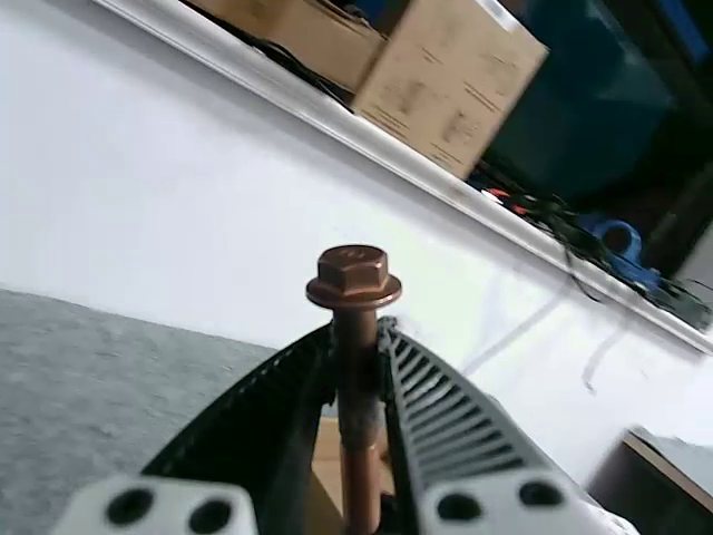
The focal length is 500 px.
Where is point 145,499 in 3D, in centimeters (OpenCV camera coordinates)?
(-3.2, 3.5, 7.7)

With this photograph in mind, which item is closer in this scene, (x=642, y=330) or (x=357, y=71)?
(x=357, y=71)

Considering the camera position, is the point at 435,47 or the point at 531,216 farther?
the point at 531,216

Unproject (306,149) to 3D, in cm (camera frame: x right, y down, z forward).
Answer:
(-4.6, -11.5, 48.3)

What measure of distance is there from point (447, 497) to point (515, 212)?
65.1 centimetres

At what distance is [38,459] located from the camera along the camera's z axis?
0.284 metres

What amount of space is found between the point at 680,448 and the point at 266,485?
53.00 inches

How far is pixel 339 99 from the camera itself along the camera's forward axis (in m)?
0.462

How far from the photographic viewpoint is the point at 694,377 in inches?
45.11

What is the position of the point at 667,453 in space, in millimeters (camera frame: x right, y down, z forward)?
(659, 387, 1060)

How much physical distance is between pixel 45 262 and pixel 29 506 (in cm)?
21.8

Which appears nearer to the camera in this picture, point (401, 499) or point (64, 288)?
point (401, 499)

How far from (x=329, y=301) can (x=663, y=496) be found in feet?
4.130

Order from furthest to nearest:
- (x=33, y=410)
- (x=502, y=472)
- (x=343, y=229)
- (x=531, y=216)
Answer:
(x=531, y=216) > (x=343, y=229) > (x=33, y=410) > (x=502, y=472)

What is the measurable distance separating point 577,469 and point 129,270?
982 millimetres

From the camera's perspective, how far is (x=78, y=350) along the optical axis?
397mm

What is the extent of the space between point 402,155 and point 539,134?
368mm

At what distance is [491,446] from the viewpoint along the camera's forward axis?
3.49 inches

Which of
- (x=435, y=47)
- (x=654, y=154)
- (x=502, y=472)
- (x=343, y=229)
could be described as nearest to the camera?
(x=502, y=472)

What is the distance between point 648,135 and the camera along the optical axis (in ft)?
2.966

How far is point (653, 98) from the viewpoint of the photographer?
87.3 cm

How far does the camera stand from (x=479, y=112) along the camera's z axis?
1.766 feet

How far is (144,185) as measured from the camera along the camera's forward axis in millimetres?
425
